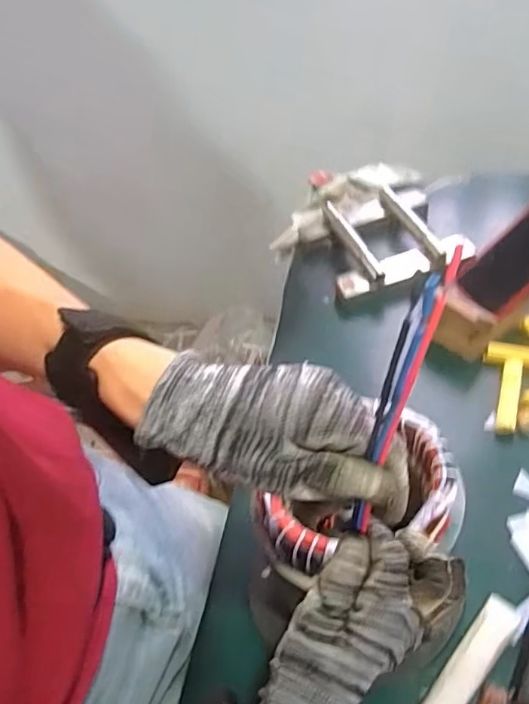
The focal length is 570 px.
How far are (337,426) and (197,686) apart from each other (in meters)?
0.340

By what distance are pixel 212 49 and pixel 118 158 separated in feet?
1.175

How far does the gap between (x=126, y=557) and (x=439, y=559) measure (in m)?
0.214

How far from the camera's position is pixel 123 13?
54.65 inches

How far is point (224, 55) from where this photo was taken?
1423mm

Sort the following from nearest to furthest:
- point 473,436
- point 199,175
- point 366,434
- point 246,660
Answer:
point 366,434
point 246,660
point 473,436
point 199,175

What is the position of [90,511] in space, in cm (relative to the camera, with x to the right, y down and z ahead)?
(-10.8, 10.6, 36.3)

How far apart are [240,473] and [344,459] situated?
0.160 feet

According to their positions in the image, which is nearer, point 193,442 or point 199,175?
point 193,442

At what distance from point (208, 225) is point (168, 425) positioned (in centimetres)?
142.7

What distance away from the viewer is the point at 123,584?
0.372 m

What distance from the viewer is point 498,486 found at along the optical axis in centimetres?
54.0

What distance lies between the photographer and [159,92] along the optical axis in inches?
58.38

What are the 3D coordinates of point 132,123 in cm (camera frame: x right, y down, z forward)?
(-30.2, -52.5, 153.7)

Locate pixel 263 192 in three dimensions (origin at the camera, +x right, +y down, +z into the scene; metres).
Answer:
(0.014, -0.394, 1.587)

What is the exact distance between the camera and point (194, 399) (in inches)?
10.47

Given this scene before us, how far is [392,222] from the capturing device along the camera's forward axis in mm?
846

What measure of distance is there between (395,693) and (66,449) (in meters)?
0.319

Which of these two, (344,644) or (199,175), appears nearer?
(344,644)

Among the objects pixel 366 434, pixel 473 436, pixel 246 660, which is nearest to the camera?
pixel 366 434

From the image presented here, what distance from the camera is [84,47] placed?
144.2 cm

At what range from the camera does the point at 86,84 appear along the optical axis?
1502mm
